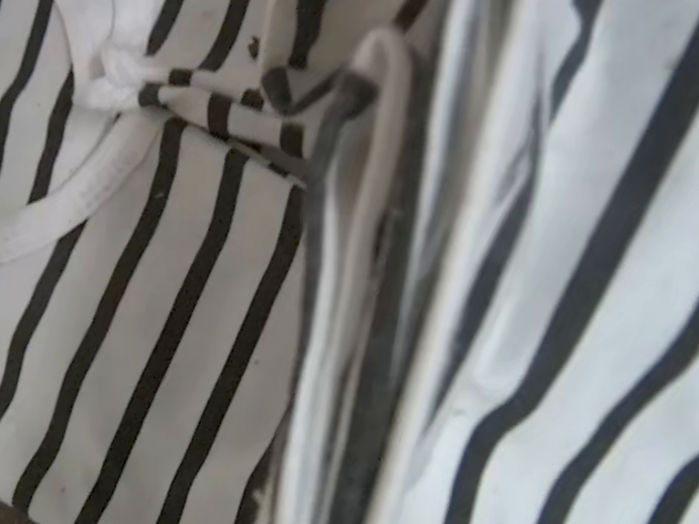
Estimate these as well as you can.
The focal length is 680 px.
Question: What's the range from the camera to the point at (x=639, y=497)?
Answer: It's about 0.109 metres away.

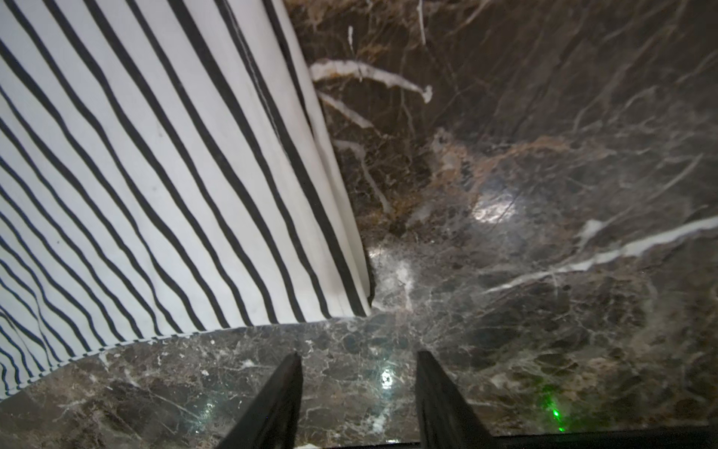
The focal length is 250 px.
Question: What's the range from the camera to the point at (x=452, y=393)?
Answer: It's about 0.072 metres away.

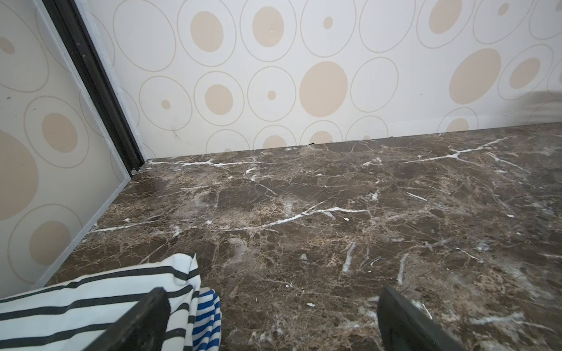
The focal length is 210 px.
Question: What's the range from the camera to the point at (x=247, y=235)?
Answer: It's about 0.267 metres away.

